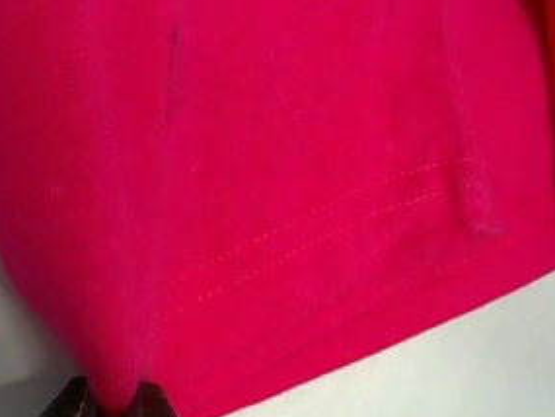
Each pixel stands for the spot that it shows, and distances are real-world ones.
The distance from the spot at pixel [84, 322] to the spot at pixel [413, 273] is 4.1 inches.
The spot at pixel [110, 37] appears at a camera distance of 5.0 inches.
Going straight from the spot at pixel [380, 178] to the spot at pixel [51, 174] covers 3.7 inches.
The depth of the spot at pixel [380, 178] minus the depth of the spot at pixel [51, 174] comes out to 2.8 inches.
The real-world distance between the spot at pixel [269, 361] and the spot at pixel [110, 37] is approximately 3.3 inches.
